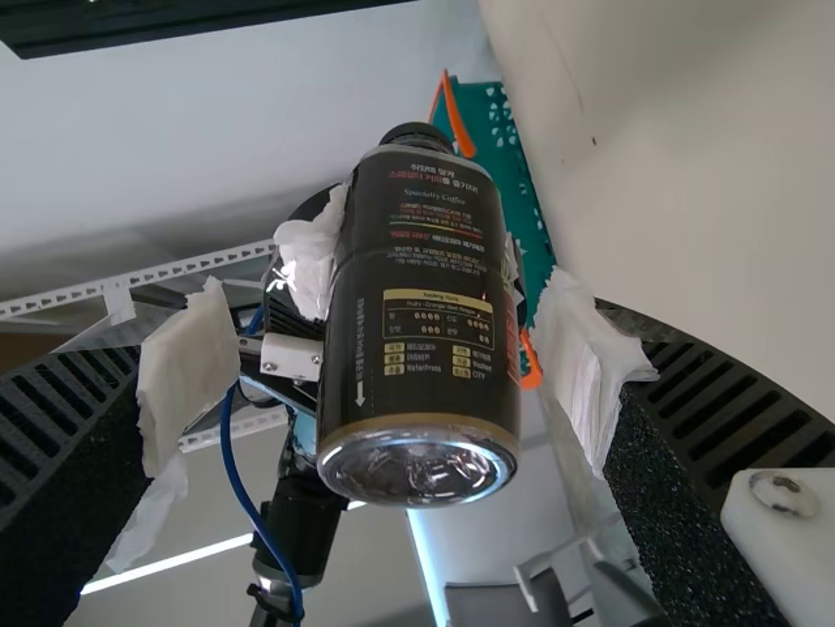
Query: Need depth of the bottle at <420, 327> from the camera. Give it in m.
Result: 0.150 m
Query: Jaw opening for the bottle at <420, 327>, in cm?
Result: 6.3 cm
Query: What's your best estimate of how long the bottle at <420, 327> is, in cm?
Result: 13.3 cm
